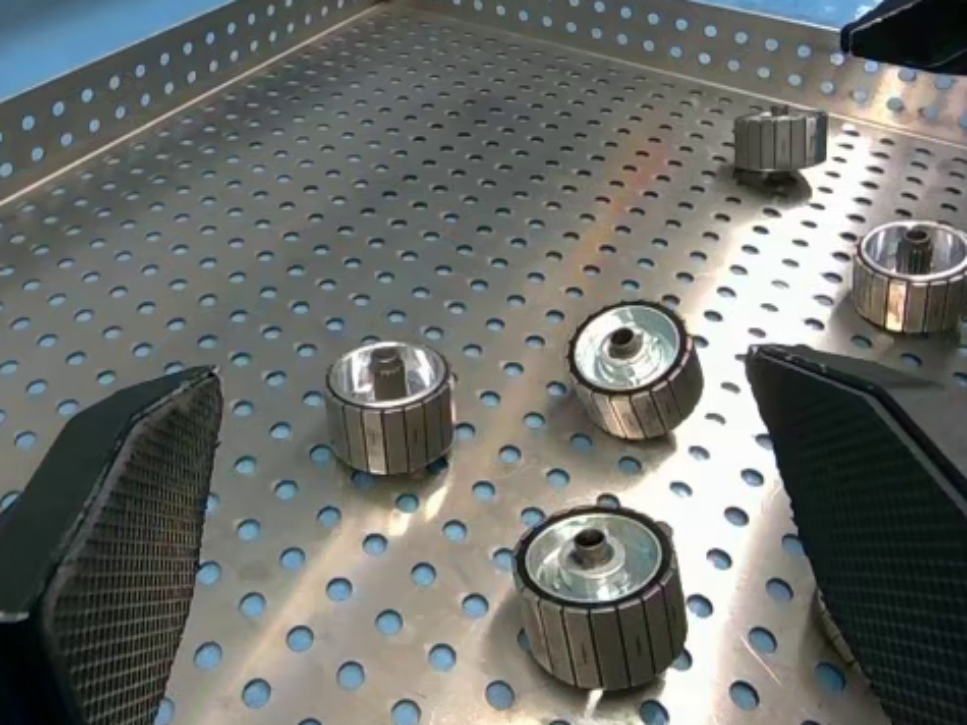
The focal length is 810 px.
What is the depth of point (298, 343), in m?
0.26
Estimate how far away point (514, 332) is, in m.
0.27
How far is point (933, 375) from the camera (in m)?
0.25
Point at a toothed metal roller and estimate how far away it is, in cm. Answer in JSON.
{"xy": [636, 367], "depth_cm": 22.4}
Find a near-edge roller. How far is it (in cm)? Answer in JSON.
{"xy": [917, 267], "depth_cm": 25.9}
